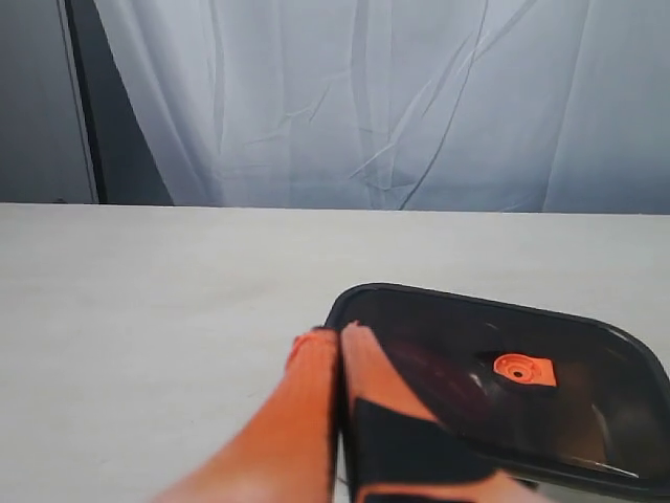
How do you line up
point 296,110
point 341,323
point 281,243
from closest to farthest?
point 341,323, point 281,243, point 296,110

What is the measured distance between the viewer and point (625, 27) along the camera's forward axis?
715 mm

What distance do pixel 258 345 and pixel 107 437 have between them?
0.133m

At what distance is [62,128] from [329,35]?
0.619 m

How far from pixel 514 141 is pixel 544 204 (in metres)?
0.125

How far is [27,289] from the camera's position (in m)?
0.501

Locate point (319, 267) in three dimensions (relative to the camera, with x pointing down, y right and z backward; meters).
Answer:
(0.043, -0.015, -0.564)

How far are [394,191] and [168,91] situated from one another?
364mm

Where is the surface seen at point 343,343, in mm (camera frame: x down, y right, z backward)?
(24, 2, -106)

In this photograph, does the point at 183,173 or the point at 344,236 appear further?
the point at 183,173

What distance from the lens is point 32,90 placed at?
0.976 m

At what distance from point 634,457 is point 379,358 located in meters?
0.318

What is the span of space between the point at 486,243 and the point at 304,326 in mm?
285

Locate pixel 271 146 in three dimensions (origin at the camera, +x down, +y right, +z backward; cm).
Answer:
(-12.0, -9.0, -75.4)

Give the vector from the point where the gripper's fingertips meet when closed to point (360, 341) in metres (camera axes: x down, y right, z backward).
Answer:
(-0.008, 0.004, 0.012)

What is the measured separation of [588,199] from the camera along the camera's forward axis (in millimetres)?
832

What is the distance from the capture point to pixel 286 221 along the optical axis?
662 millimetres

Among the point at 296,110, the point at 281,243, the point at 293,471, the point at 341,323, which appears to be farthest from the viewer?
the point at 296,110

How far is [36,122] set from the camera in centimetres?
100.5

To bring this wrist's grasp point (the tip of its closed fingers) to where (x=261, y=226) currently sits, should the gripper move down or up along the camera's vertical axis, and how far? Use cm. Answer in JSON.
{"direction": "up", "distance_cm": 3.4}

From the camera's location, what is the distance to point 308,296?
0.515 metres

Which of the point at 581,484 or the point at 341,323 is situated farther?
the point at 341,323

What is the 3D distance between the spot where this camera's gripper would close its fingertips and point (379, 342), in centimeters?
29.6

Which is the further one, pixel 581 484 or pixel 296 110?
pixel 296 110

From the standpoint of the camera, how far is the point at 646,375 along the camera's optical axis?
348 mm

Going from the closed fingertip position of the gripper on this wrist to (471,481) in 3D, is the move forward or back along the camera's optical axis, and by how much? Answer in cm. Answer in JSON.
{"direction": "back", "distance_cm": 5.7}

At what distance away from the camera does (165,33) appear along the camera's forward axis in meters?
0.688
